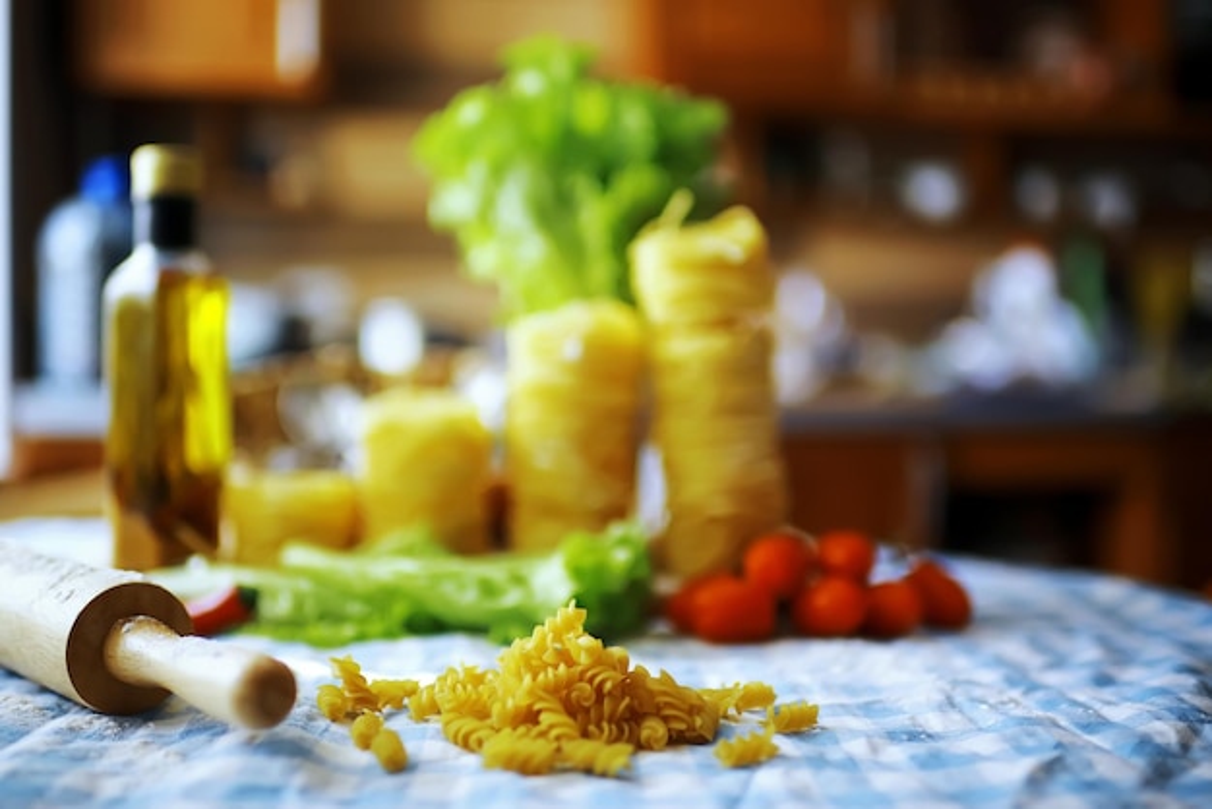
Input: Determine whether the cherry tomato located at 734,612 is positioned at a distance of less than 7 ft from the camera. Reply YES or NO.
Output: YES
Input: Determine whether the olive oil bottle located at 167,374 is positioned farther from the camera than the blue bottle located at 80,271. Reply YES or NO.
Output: NO
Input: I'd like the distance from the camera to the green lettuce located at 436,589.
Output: 3.6 ft
